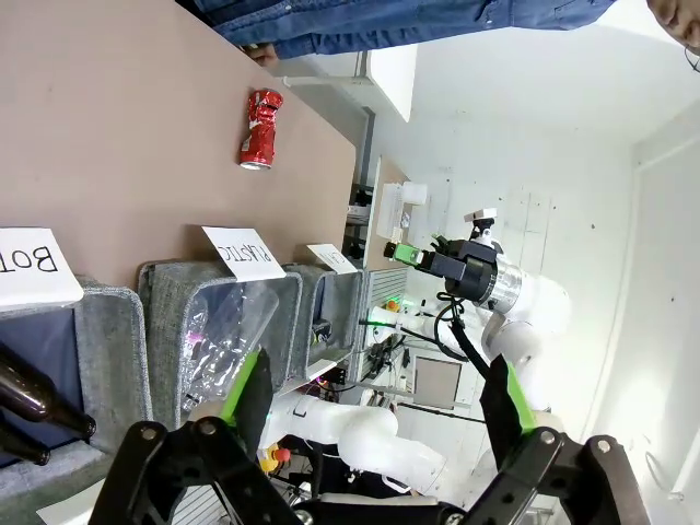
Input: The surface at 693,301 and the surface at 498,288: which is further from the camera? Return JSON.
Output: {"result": "surface at 693,301"}
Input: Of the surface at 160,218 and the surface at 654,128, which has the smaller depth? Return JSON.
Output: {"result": "surface at 160,218"}
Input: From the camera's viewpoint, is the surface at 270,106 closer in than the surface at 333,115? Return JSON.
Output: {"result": true}
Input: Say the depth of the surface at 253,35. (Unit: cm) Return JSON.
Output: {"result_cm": 59}
